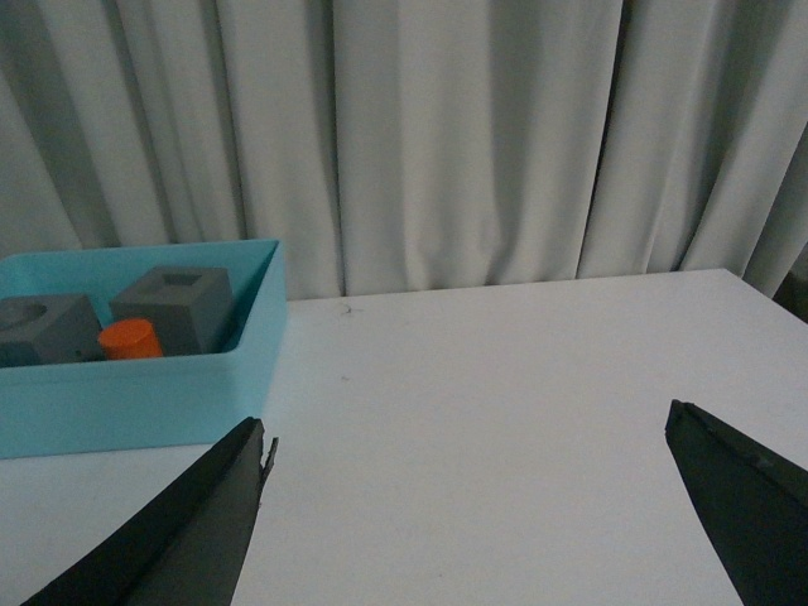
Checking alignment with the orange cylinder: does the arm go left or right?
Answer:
left
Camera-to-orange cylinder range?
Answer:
~46.1 centimeters
